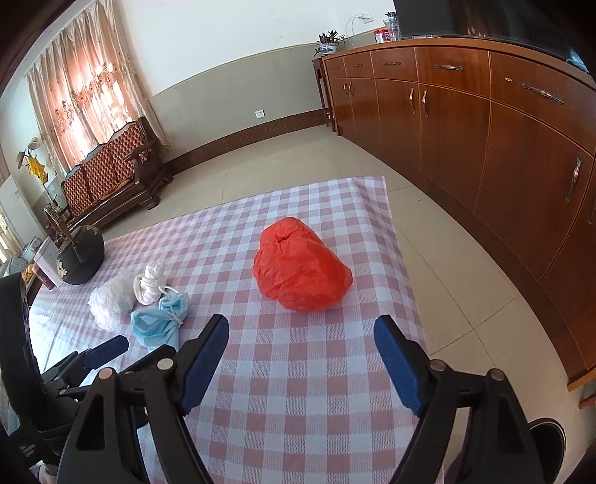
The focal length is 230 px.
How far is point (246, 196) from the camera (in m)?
1.354
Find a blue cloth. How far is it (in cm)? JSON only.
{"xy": [156, 326], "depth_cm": 17.8}
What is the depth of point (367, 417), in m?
0.118
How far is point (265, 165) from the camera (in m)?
1.685
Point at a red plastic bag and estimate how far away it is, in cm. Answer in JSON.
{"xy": [297, 271], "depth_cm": 15.1}
